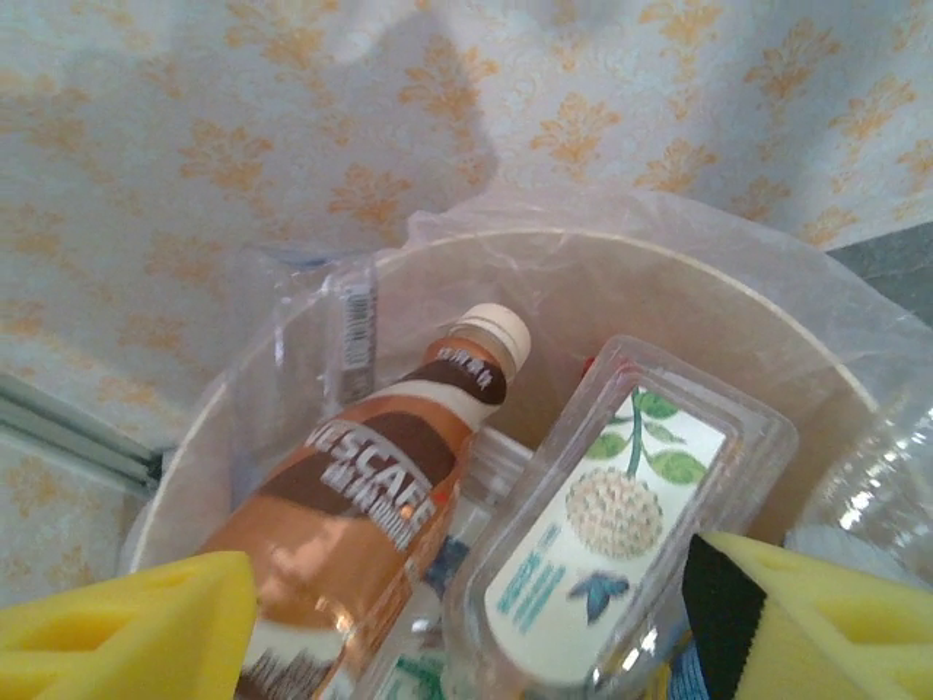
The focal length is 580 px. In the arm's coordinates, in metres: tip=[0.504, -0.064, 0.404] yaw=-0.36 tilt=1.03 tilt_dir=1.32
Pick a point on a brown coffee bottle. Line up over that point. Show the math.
Brown coffee bottle: at (365, 503)
Going straight down, the gripper lands at: (515, 616)
Error right in the image ≈ -0.037 m
Error up in the image ≈ 0.028 m
Image right, in the arm's axes = (cos(yaw), sin(yaw)) = (cos(-0.36), sin(-0.36)) = (0.936, -0.352)
Image up, in the arm's axes = (-sin(yaw), cos(yaw)) = (0.352, 0.936)
Move = error right × image right + error up × image up = -0.037 × (0.936, -0.352) + 0.028 × (0.352, 0.936) = (-0.025, 0.039) m
Target = tip + move = (0.504, -0.064) + (-0.025, 0.039) = (0.479, -0.025) m
Distance to move = √((-0.025)² + 0.039²) = 0.046 m
Lined up before the move (within 0.02 m)? 0.046 ≥ 0.02, so no
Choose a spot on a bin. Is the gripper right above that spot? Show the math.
Bin: at (687, 315)
Going straight down, the gripper lands at: (515, 616)
Error right in the image ≈ 0.070 m
Error up in the image ≈ 0.114 m
Image right, in the arm's axes = (cos(yaw), sin(yaw)) = (cos(-0.36), sin(-0.36)) = (0.936, -0.352)
Image up, in the arm's axes = (-sin(yaw), cos(yaw)) = (0.352, 0.936)
Move = error right × image right + error up × image up = 0.070 × (0.936, -0.352) + 0.114 × (0.352, 0.936) = (0.106, 0.082) m
Target = tip + move = (0.504, -0.064) + (0.106, 0.082) = (0.610, 0.018) m
Distance to move = √(0.106² + 0.082²) = 0.134 m
Lined up (within 0.02 m)? 0.134 ≥ 0.02, so no
